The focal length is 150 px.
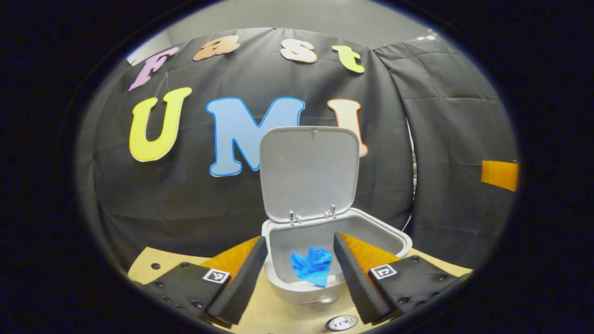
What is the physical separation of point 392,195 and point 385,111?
19.73 inches

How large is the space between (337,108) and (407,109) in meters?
0.374

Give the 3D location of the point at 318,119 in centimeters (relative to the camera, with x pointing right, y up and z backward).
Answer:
(9.8, 24.8, -60.1)

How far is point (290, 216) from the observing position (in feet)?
0.988

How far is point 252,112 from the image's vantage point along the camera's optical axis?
50.8cm

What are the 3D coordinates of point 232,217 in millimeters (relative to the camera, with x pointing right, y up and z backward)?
(-242, -208, -505)

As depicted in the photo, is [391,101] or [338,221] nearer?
[338,221]

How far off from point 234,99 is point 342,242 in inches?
23.50

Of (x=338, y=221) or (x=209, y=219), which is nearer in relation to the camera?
(x=338, y=221)

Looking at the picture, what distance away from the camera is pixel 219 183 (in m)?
0.487

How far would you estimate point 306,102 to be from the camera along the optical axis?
0.577 metres

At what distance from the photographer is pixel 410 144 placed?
567 mm

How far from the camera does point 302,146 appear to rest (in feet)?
0.887

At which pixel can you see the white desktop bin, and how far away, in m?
(390, 239), 0.199 m

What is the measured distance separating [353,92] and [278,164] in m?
0.675

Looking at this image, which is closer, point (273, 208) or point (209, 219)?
point (273, 208)

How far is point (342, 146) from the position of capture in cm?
28.5

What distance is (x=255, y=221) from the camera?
1.756ft
